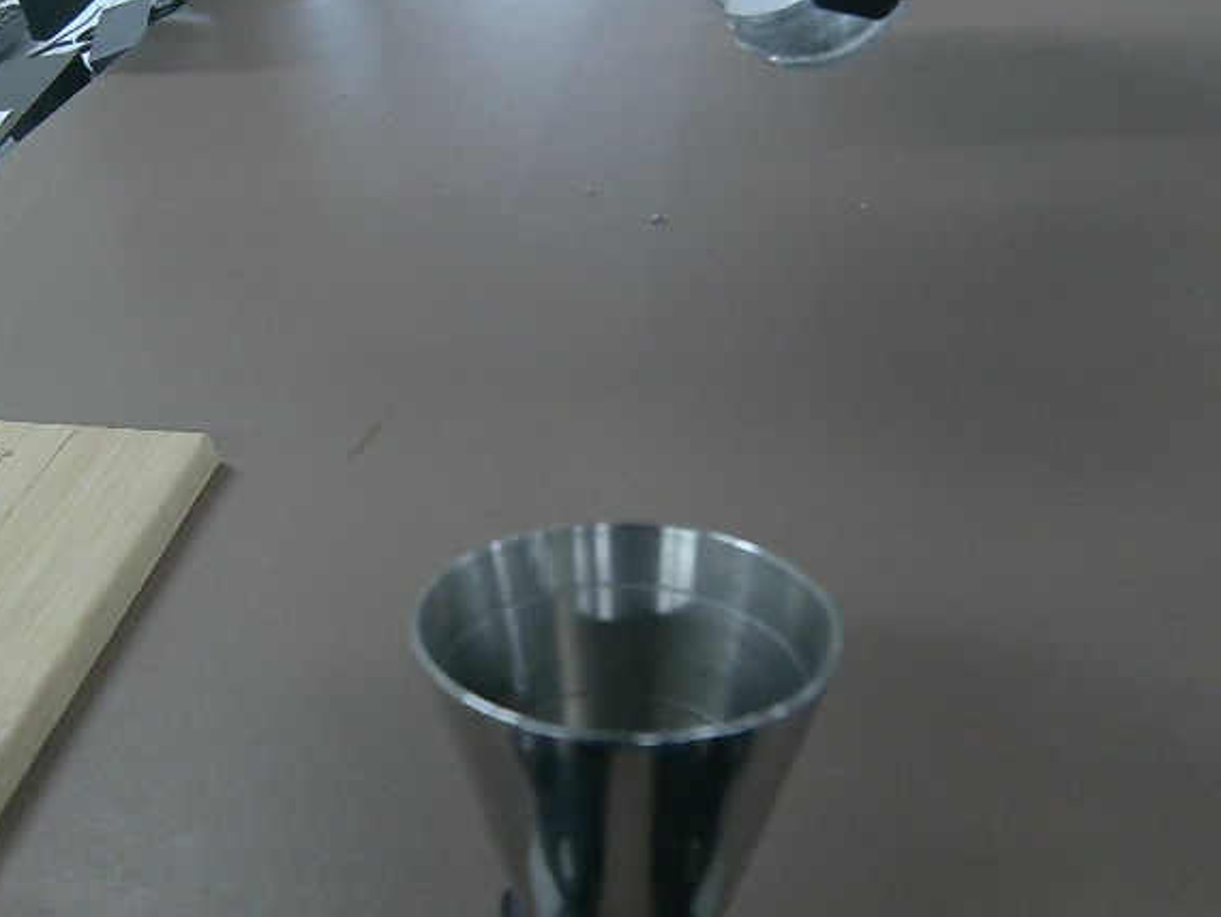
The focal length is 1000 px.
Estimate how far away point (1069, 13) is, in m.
0.65
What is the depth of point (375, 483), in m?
0.41
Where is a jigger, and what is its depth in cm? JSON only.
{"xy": [628, 671], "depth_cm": 13.8}
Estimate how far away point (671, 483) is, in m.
0.38
